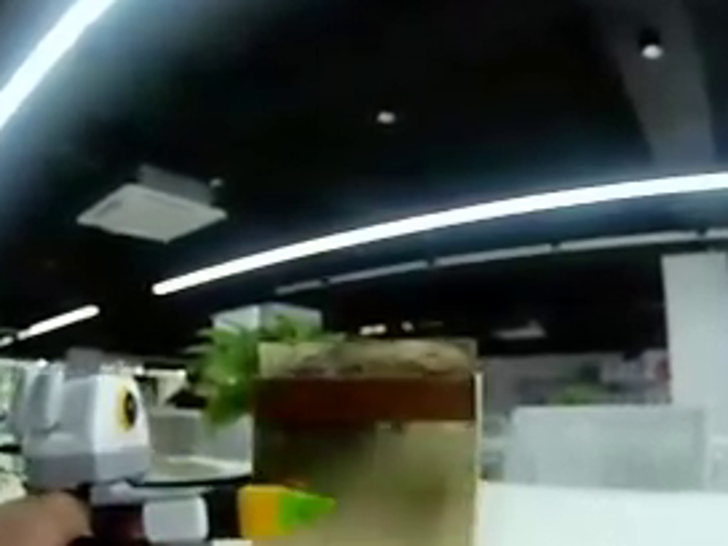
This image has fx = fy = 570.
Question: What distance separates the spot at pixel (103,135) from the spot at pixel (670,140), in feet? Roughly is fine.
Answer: The distance is about 13 feet.

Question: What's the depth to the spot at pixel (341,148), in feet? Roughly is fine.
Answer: Around 13 feet.

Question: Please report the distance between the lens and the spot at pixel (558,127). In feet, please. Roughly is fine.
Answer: About 12 feet from the camera.

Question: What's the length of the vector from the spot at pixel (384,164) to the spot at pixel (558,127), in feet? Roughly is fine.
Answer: That's roughly 4 feet.

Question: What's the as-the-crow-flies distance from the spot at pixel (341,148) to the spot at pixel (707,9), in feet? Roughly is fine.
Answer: The distance is about 8 feet.

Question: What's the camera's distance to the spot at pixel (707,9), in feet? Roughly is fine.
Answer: That's 8 feet.

